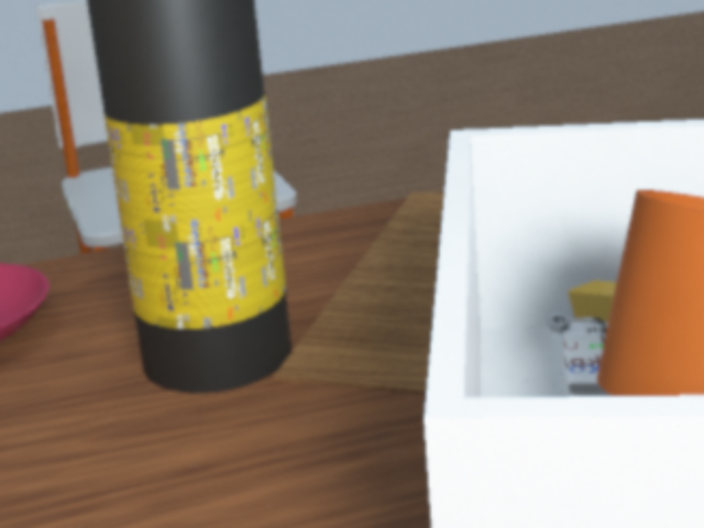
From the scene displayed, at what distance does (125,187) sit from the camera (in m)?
0.596

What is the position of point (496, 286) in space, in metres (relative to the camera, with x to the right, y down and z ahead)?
(0.083, 0.012, 0.654)

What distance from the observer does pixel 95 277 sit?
78.8cm

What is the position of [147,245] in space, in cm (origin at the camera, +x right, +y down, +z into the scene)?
(-11.0, -1.0, 60.1)

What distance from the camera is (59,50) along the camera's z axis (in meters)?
2.400

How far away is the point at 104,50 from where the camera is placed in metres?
0.566

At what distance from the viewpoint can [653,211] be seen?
1.496ft

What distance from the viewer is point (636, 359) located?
46.0 centimetres

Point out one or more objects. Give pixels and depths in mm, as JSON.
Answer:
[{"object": "bottle", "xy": [185, 119], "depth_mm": 566}]

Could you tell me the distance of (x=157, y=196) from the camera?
58.5 centimetres

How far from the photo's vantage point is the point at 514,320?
662 mm
